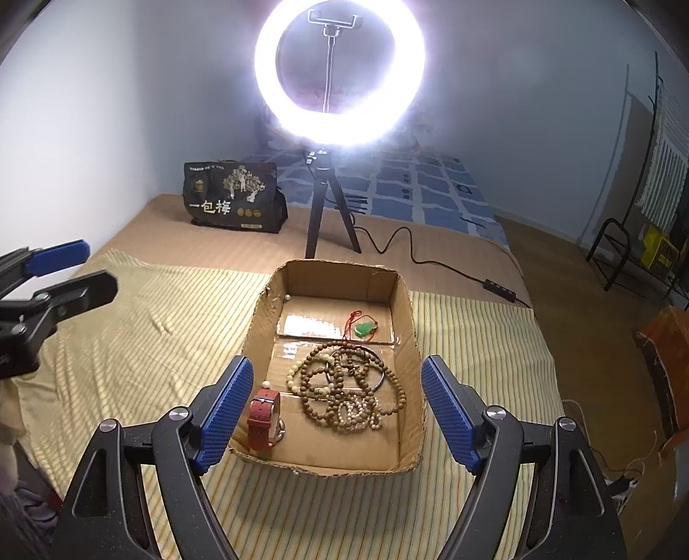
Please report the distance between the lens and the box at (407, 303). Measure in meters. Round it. 0.32 meters
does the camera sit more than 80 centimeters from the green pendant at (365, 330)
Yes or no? no
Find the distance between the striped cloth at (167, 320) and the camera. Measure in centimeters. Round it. 34 centimeters
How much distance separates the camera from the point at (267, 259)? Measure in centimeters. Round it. 47 centimeters
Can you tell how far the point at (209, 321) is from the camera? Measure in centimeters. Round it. 35 centimeters
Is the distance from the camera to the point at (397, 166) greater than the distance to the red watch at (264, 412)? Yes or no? yes
